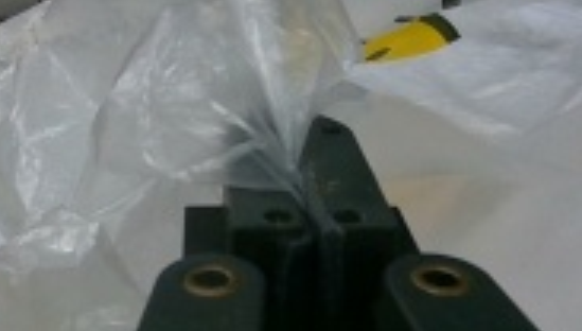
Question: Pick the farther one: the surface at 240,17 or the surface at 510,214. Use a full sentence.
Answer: Between the surface at 240,17 and the surface at 510,214, the greater distance from the camera belongs to the surface at 510,214.

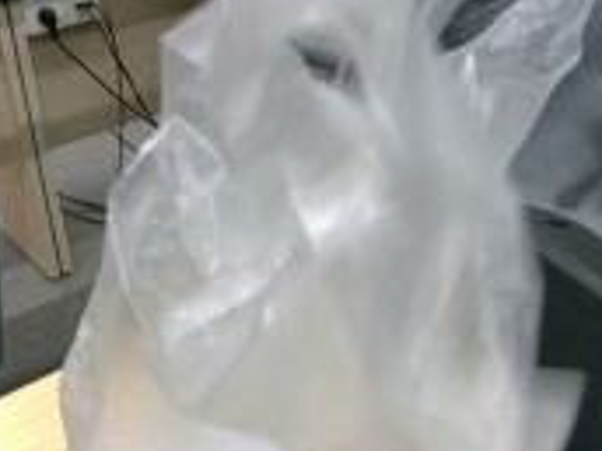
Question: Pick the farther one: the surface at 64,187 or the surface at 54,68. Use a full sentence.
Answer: Between the surface at 64,187 and the surface at 54,68, the greater distance from the camera belongs to the surface at 64,187.

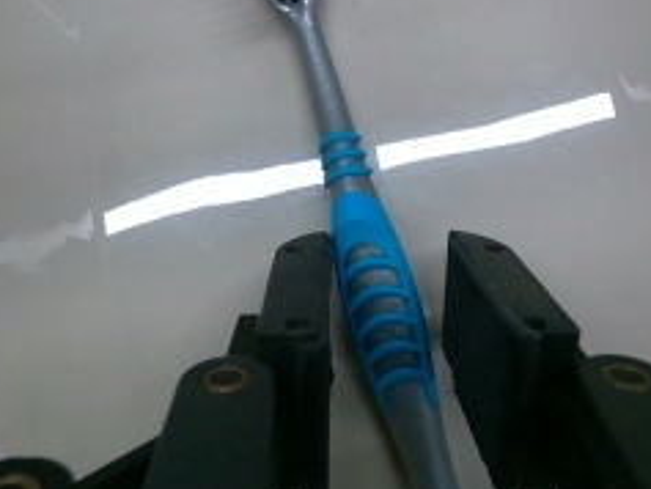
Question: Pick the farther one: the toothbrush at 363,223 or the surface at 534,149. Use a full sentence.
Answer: Between the toothbrush at 363,223 and the surface at 534,149, the greater distance from the camera belongs to the surface at 534,149.

